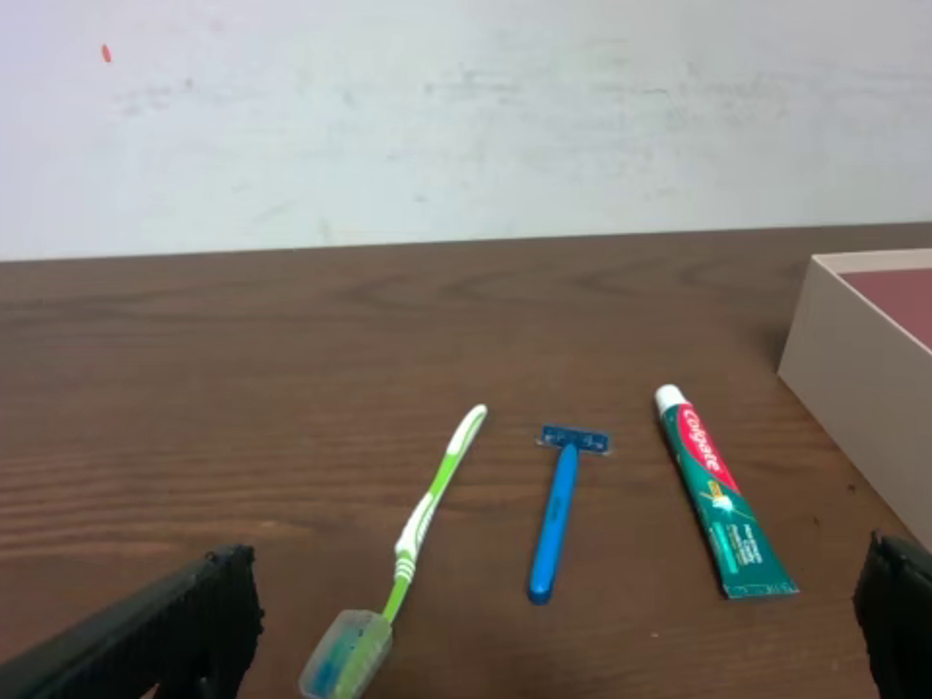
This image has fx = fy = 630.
Question: Seen from the wrist camera, should the robot steer its gripper left or right to retreat from the green toothbrush near (354, 647)?
Answer: Right

Question: If the items were numbered upward starting from the bottom of the picture, which of the blue razor near (573, 439) or the green toothbrush near (354, 647) gets the larger number?
Answer: The blue razor

Question: Would a left-to-right scan of this photo reach the green toothbrush near (354, 647) before the blue razor near (573, 439)?
Answer: Yes

Question: If the arm drove the camera straight at either of the blue razor near (573, 439) or the green toothbrush near (354, 647) at the same speed, which would leave less time to stop before impact?
Answer: The green toothbrush

